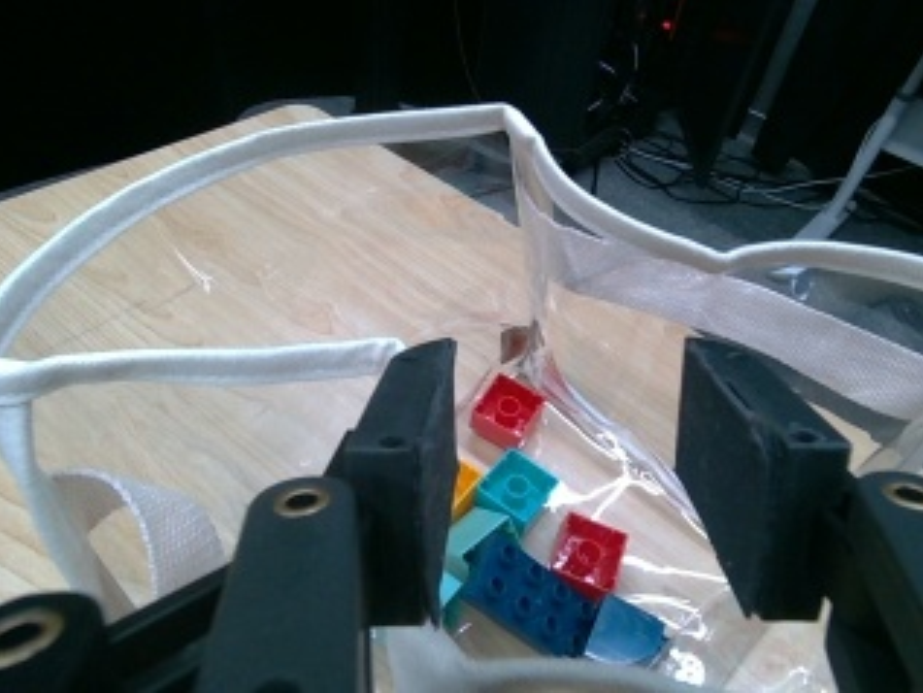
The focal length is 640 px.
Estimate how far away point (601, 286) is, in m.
0.25
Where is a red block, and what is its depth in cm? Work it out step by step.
Location: (589, 548)
Edge pixels: (574, 589), (601, 524)
Apparent span = √((601 − 574)² + (589 − 524)²) = 70 px
Physical span ≈ 3.5 cm
Distance = focal length × physical span ÷ apparent span = 640 × 3.5 ÷ 70 = 32.0 cm
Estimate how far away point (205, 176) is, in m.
0.21
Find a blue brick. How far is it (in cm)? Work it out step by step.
Location: (516, 592)
Edge pixels: (475, 559), (585, 641)
Apparent span = √((585 − 475)² + (641 − 559)²) = 137 px
Physical span ≈ 6.0 cm
Distance = focal length × physical span ÷ apparent span = 640 × 6.0 ÷ 137 = 28.0 cm
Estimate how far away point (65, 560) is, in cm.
16.5
